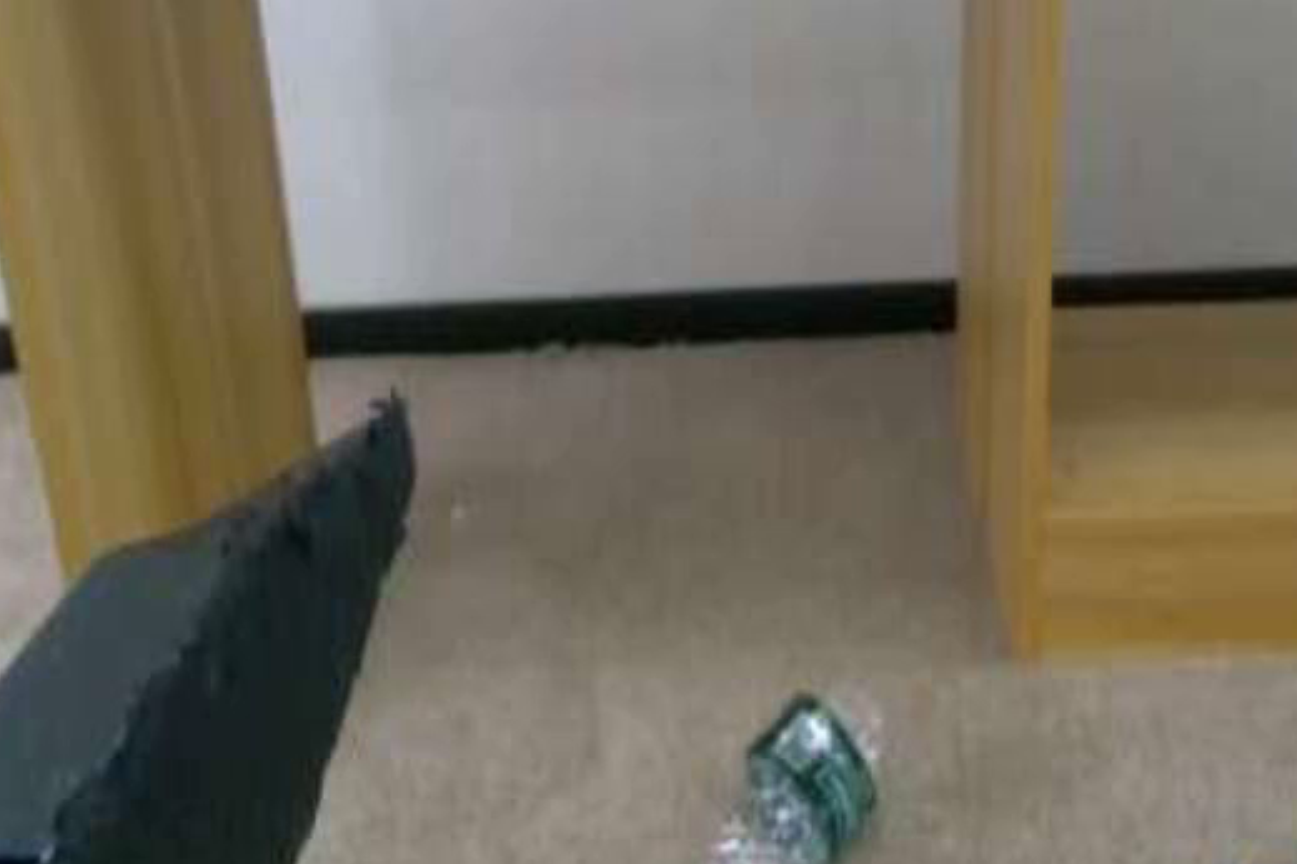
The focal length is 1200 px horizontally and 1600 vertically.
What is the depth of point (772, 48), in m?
1.35
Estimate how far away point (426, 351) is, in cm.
141.6
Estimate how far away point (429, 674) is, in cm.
89.5
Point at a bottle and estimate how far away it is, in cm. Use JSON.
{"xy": [807, 805], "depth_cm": 70.6}
